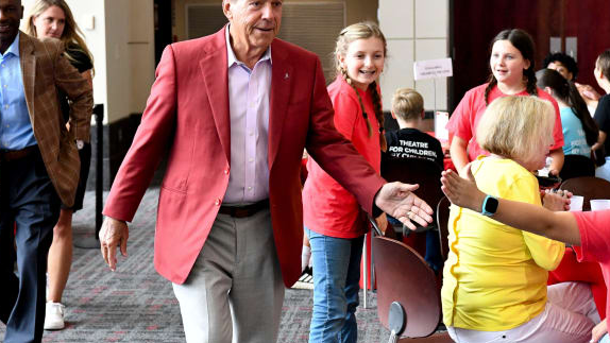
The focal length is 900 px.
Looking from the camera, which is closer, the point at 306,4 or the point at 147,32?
the point at 147,32

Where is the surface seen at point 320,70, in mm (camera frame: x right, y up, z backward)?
(48, 315, -2809)

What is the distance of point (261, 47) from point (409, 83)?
684 cm

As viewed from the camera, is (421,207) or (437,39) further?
(437,39)

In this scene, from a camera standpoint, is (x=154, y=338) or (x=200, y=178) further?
(x=154, y=338)

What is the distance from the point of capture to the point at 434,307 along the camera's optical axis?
8.96 ft

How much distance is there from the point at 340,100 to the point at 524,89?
1209mm

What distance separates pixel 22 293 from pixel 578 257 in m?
2.32

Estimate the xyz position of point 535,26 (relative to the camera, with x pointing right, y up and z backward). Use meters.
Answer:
(2.66, 1.69, -10.46)

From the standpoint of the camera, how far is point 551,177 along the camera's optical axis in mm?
3703

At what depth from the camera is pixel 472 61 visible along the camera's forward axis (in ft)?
34.3

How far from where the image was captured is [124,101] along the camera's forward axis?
376 inches

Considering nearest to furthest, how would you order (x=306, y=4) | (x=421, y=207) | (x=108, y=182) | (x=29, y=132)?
(x=421, y=207) < (x=29, y=132) < (x=108, y=182) < (x=306, y=4)

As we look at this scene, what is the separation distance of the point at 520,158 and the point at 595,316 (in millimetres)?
672

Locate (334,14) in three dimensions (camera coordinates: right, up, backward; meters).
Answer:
(0.40, 2.13, -12.19)

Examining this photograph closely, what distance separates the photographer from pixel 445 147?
6.04 metres

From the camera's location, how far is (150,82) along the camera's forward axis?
990cm

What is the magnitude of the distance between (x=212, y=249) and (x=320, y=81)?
619 mm

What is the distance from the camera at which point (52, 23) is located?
4.89m

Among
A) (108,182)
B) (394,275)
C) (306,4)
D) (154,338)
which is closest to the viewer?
(394,275)

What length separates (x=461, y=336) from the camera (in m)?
2.80

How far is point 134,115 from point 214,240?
750 cm

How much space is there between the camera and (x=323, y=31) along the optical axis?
482 inches
